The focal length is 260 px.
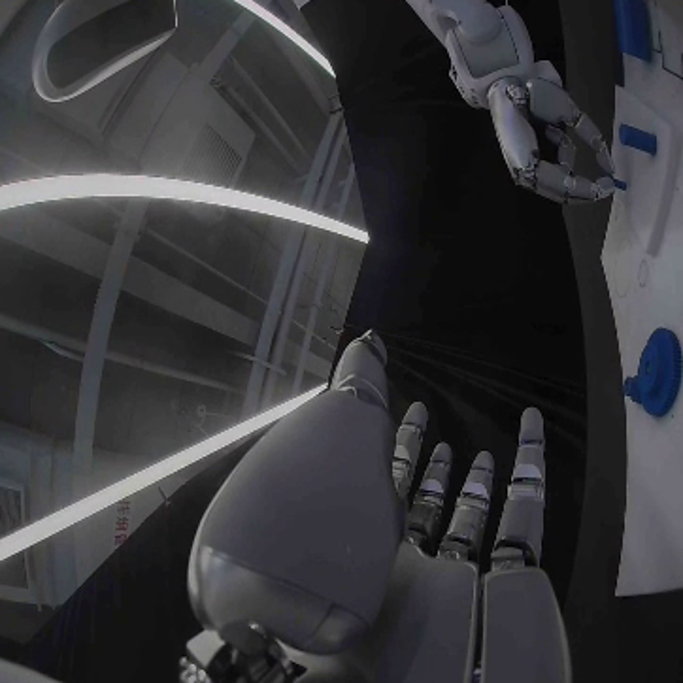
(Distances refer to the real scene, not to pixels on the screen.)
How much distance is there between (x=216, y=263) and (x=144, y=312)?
78.9 cm

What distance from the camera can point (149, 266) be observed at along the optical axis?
5.591 feet

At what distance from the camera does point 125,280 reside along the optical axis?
1.550 m

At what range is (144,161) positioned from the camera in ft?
4.991

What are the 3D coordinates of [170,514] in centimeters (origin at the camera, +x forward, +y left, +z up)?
(81.2, 72.3, -55.5)

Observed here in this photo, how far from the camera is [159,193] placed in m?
1.086

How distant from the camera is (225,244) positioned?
2.356 metres

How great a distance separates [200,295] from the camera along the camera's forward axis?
2151mm

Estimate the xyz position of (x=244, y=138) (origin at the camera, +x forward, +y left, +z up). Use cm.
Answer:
(225.4, 98.6, 170.3)

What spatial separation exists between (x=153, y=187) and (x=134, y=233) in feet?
2.580

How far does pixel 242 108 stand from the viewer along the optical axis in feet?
7.096

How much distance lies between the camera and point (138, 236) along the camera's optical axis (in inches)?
63.93

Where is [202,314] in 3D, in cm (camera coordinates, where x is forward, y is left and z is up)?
(219.9, 130.5, 23.5)

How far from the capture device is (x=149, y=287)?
68.24 inches
